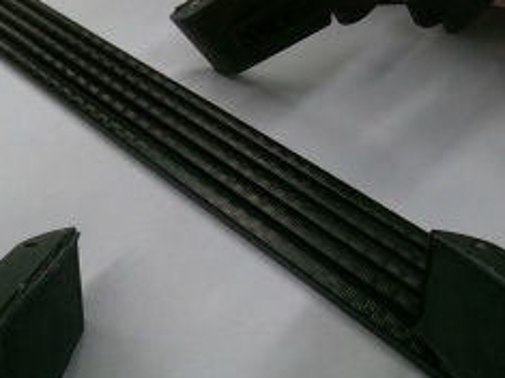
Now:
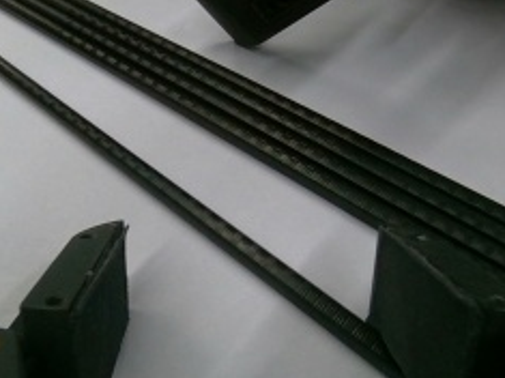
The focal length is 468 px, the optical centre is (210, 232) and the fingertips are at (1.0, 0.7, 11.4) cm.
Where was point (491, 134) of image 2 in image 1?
[471, 183]
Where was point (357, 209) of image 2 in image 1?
[326, 259]
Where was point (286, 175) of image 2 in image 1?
[254, 218]
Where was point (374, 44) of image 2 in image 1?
[358, 79]
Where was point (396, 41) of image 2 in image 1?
[381, 79]
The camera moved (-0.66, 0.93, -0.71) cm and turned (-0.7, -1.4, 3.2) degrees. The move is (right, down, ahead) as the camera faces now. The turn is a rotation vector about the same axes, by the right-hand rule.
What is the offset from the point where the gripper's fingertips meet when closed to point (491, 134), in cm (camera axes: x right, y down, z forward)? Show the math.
In image 1: (471, 183)
Lens distortion: small
With the camera's turn undone = (471, 183) rotated by (0.7, 1.4, -3.2) degrees = (483, 161)
Shift in y = 161 - 134 = 27 px
Pixels from centre = 161 - 232 = -71 px
Depth = (focal length * move down - pixels from centre * move ahead) / shift = (468 * 0.93 - (-71) * (-0.71)) / 27 = (435.24 - 50.41) / 27 = 384.83 / 27 = 14.3 cm
Right of the camera = (x - centre x) * depth / focal length = (491 - 210) * 14.3 / 468 = 8.6 cm
Down from the camera = (y - centre y) * depth / focal length = (134 - 232) * 14.3 / 468 = -3.0 cm
Offset = (right, down, depth) - fingertips = (8.6, -3.0, 14.3) - (1.0, 0.7, 11.4) = (7.6, -3.7, 2.9) cm
Between the fingers? no
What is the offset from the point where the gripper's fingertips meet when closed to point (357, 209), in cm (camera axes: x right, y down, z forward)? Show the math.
In image 1: (326, 259)
Lens distortion: small
With the camera's turn undone = (326, 259) rotated by (0.7, 1.4, -3.2) degrees = (339, 247)
Shift in y = 247 - 209 = 38 px
Pixels from centre = 247 - 232 = 15 px
Depth = (focal length * move down - pixels from centre * move ahead) / shift = (468 * 0.93 - 15 * (-0.71)) / 38 = (435.24 - (-10.65)) / 38 = 445.89 / 38 = 11.7 cm
Right of the camera = (x - centre x) * depth / focal length = (357 - 210) * 11.7 / 468 = 3.7 cm
Down from the camera = (y - centre y) * depth / focal length = (209 - 232) * 11.7 / 468 = -0.6 cm
Offset = (right, down, depth) - fingertips = (3.7, -0.6, 11.7) - (1.0, 0.7, 11.4) = (2.7, -1.3, 0.3) cm
Between the fingers? maybe
